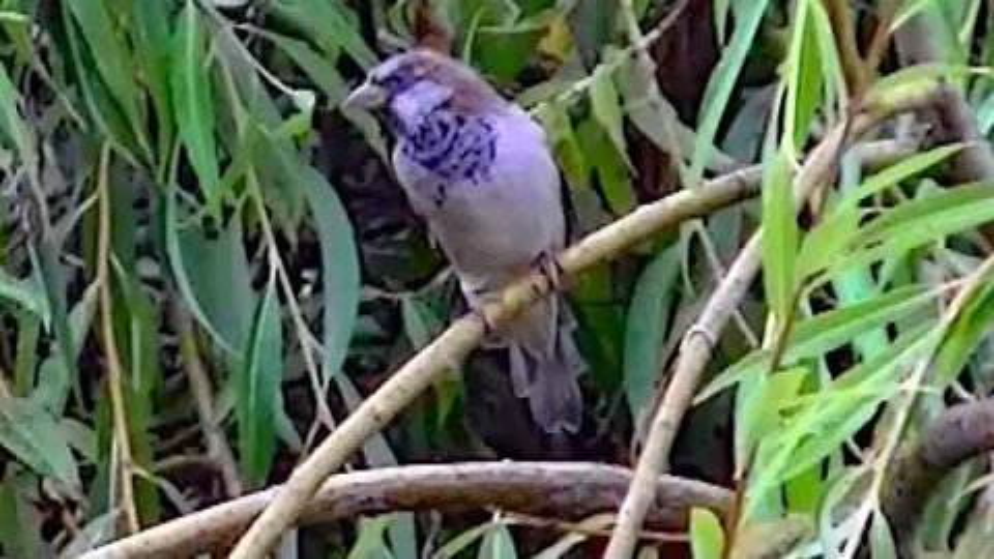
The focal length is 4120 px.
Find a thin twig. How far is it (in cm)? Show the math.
Position in the image: (114, 352)
Edge pixels: (102, 150), (131, 531)
Size in pixels = √((131 - 102)² + (531 - 150)²) = 382 px
Real size ≈ 13.4 cm
Depth = focal length · real size / size in pixels = 4120 · 13.4 / 382 = 144.5 cm
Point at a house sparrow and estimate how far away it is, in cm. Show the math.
Position in the image: (483, 208)
Edge pixels: (417, 50), (578, 427)
Size in pixels = √((578 - 417)² + (427 - 50)²) = 410 px
Real size ≈ 15.7 cm
Depth = focal length · real size / size in pixels = 4120 · 15.7 / 410 = 157.8 cm
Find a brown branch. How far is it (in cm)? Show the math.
Position in the image: (203, 400)
Edge pixels: (172, 299), (232, 495)
Size in pixels = √((232 - 172)² + (495 - 299)²) = 205 px
Real size ≈ 7.8 cm
Depth = focal length · real size / size in pixels = 4120 · 7.8 / 205 = 156.8 cm
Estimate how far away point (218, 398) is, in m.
1.601
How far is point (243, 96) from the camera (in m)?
1.437
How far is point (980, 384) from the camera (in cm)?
139.1
